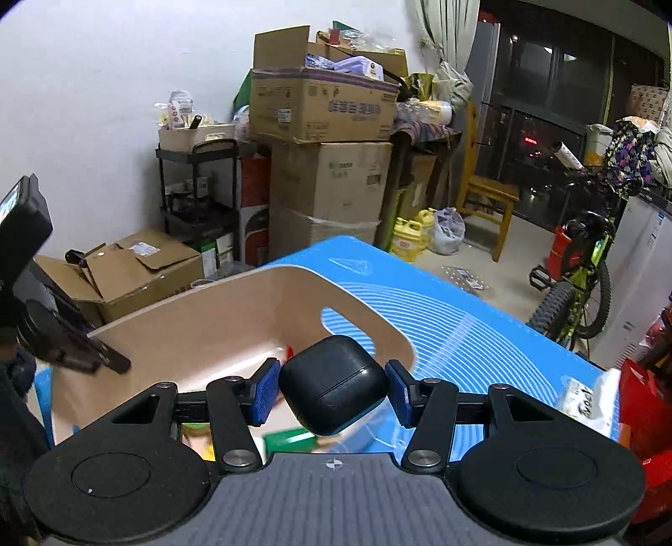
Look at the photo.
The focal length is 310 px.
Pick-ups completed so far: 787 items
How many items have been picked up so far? 787 items
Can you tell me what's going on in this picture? A black gripper holds a small rounded black case above a beige bin on a blue table, in a cluttered room with stacked cardboard boxes and a bicycle.
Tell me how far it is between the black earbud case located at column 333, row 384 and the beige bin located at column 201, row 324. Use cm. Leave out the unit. 23.7
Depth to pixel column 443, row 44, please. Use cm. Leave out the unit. 128.9
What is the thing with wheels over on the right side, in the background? It is a bicycle with some green on its frame.
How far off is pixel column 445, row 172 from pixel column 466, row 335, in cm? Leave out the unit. 152.6
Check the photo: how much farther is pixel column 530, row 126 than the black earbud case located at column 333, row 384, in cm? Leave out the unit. 203.9
